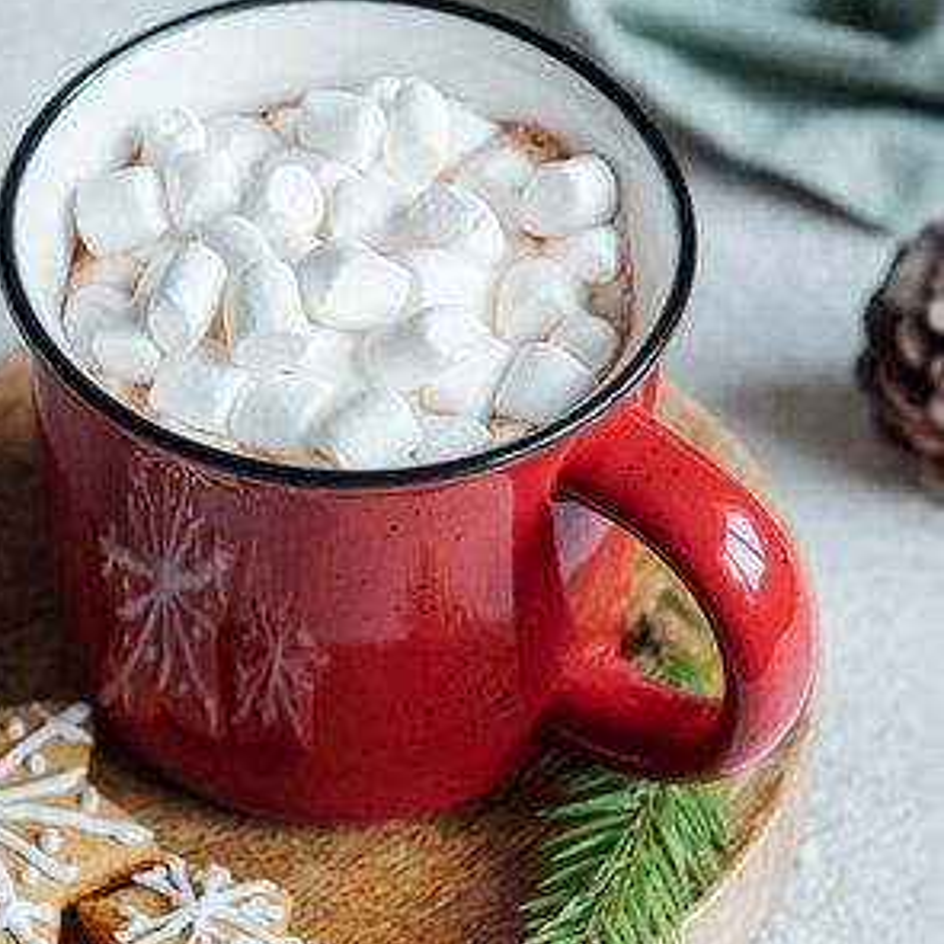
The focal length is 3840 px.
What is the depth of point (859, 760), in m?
0.536
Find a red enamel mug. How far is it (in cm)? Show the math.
Position in the image: (414, 555)
Opposite edges: (132, 43), (638, 772)
Apparent size = sqrt((638 - 132)^2 + (772 - 43)^2) = 887 px
True size ≈ 11.0 cm
Distance = focal length * true size / apparent size = 3840 * 11.0 / 887 = 47.6 cm
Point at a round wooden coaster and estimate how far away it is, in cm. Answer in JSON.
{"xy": [347, 884], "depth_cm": 48.7}
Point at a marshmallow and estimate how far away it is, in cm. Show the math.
Position in the image: (420, 347)
Opposite edges: (366, 369), (481, 324)
Apparent size = sqrt((481 - 366)^2 + (369 - 324)^2) = 123 px
True size ≈ 1.5 cm
Distance = focal length * true size / apparent size = 3840 * 1.5 / 123 = 46.8 cm
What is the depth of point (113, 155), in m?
0.504
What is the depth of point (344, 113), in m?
0.493
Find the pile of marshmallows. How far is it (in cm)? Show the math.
Position in the image: (347, 280)
Opposite edges: (72, 273), (622, 280)
Apparent size = sqrt((622 - 72)^2 + (280 - 273)^2) = 550 px
True size ≈ 6.8 cm
Distance = focal length * true size / apparent size = 3840 * 6.8 / 550 = 47.5 cm
